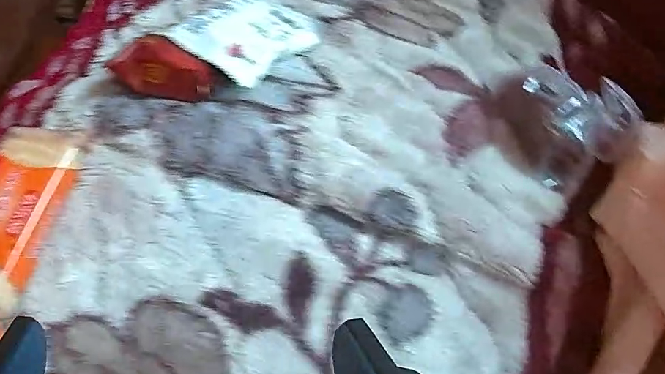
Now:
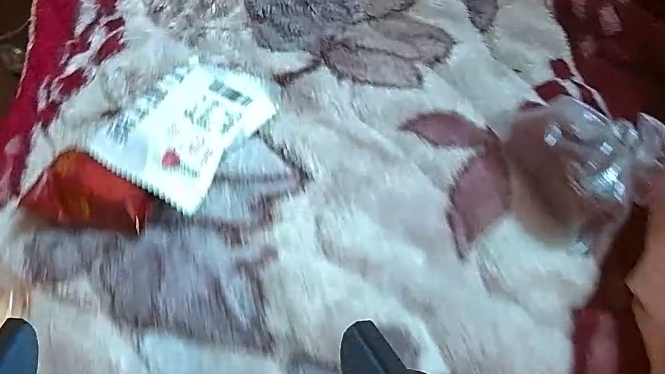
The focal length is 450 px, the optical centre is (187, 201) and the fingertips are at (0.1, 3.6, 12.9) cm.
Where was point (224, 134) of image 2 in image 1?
[279, 42]
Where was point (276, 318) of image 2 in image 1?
[306, 172]
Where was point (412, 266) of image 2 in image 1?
[414, 159]
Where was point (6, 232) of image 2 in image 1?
[74, 98]
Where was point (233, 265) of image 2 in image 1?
[275, 132]
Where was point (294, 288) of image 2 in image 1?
[322, 153]
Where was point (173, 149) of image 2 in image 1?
[238, 44]
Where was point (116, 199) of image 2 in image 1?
[188, 68]
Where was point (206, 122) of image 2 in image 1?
[266, 32]
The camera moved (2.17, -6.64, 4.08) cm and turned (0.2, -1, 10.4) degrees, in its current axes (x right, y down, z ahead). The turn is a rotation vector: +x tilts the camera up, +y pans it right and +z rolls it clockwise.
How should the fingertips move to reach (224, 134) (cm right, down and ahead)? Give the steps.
Same point in image 1: (279, 42)
Lens distortion: too large to triangulate
Estimated depth ≈ 19.4 cm
Right of the camera = (x − centre x) × depth / focal length = (224 − 187) × 19.4 / 450 = 1.6 cm
Down from the camera = (y − centre y) × depth / focal length = (134 − 201) × 19.4 / 450 = -2.9 cm
From the fingertips = (right, down, depth) − fingertips = (1.6, -2.9, 19.4) − (0.1, 3.6, 12.9) = (1.5, -6.5, 6.5) cm
Between the fingers? no
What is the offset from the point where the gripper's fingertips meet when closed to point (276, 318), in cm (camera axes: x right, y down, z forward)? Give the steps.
Same point in image 1: (306, 172)
Lens distortion: small
Corrected for the turn = (306, 172) rotated by (-0.2, 1, -10.4) degrees = (307, 152)
Disparity in y = 152 − 318 = -166 px
Pixels from centre = 152 − 201 = -49 px
Depth = (focal length × move down − pixels from centre × move ahead) / disparity = (450 × (-6.64) − (-49) × 4.08) / (-166) = (-2988 − (-199.92)) / (-166) = -2788.08 / (-166) = 16.8 cm
Right of the camera ≈ 3.4 cm
Down from the camera ≈ 4.5 cm
From the fingertips = (right, down, depth) − fingertips = (3.4, 4.5, 16.8) − (0.1, 3.6, 12.9) = (3.3, 0.9, 3.9) cm
Between the fingers? no
